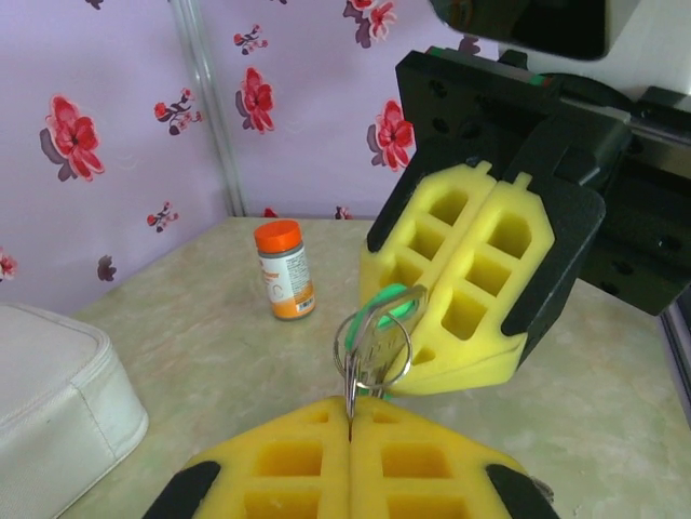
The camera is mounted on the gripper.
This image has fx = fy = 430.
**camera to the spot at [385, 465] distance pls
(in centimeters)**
6.7 centimeters

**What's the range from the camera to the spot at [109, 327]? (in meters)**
0.548 meters

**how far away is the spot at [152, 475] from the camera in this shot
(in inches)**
13.0 inches

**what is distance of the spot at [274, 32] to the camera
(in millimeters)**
732 millimeters

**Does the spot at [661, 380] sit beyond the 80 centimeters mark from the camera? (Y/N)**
N

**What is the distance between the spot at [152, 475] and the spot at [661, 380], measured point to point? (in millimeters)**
417 millimeters

